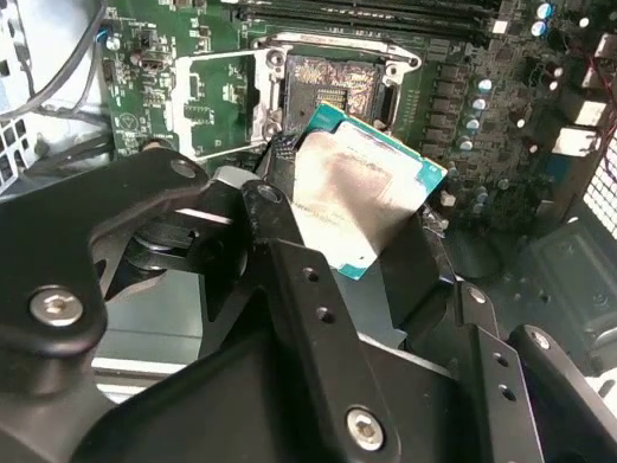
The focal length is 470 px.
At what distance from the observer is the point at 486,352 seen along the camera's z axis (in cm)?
9.2

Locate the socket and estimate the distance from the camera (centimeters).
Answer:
[331, 85], 28.8 centimeters

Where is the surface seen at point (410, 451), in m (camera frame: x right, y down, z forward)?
(0.015, 0.033, 0.070)

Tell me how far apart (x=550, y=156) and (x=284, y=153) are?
0.25 meters

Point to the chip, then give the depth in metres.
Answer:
(355,198), 0.145 metres

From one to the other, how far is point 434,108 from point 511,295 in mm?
130

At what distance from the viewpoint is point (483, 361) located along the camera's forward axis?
8.9 centimetres

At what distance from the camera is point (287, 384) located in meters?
0.07

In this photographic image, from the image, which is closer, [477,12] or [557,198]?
[477,12]

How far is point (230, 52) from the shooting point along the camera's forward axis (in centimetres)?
28.0

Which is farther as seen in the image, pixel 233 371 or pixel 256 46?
pixel 256 46

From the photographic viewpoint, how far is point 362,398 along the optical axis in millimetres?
66

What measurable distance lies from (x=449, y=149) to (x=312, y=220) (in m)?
0.20

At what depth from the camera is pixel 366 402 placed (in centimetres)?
6.6

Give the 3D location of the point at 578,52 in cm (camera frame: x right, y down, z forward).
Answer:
(15.9, -10.5, 26.9)

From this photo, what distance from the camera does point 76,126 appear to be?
0.33 meters

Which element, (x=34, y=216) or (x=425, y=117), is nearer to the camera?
(x=34, y=216)

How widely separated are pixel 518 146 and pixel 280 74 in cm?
16.5

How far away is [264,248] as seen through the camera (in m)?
0.09
